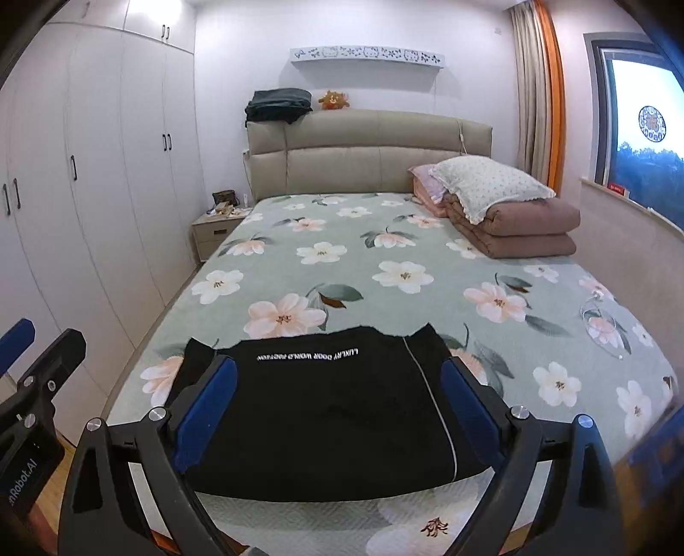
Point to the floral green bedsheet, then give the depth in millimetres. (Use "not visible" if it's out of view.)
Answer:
(384, 265), 882 mm
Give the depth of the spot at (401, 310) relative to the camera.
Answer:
668 mm
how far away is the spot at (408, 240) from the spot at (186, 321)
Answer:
892 mm
